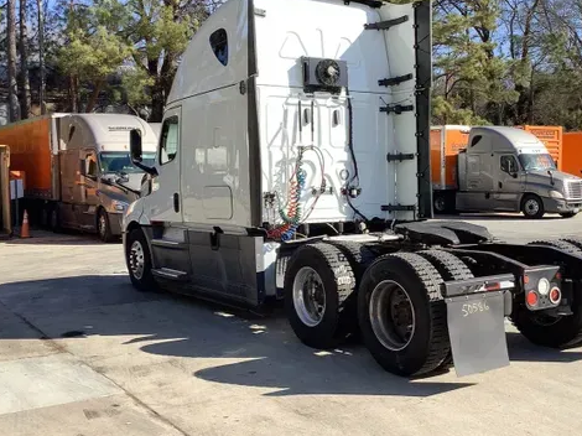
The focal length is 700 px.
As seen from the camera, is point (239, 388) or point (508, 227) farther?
point (508, 227)

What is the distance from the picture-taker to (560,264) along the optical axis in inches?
244

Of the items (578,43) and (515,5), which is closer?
(578,43)

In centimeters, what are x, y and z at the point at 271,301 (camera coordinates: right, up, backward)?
(-21, -90, -762)

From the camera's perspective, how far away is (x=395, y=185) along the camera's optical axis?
8.45 meters

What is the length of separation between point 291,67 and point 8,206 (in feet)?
48.8

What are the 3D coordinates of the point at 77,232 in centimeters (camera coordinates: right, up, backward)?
(-637, -42, -2099)

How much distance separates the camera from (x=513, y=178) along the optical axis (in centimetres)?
2447

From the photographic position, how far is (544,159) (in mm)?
24628

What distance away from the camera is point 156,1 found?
26070mm

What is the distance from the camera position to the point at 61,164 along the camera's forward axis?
20.4 metres

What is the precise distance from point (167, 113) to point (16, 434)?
540 centimetres

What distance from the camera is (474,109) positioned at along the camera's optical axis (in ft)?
130

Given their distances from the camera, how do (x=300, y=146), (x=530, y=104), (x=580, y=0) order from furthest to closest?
1. (x=530, y=104)
2. (x=300, y=146)
3. (x=580, y=0)

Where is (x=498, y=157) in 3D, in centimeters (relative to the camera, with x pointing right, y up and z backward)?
(735, 213, -2487)

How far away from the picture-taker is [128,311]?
901 cm

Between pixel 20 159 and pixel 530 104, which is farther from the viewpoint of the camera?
pixel 530 104

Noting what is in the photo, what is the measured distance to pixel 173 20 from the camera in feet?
88.2

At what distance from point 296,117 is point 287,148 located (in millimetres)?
364

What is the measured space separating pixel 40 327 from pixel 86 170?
11.1m

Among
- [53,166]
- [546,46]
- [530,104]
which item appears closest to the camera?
[53,166]

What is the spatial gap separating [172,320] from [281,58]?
332 centimetres

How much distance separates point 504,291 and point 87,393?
3.43 metres
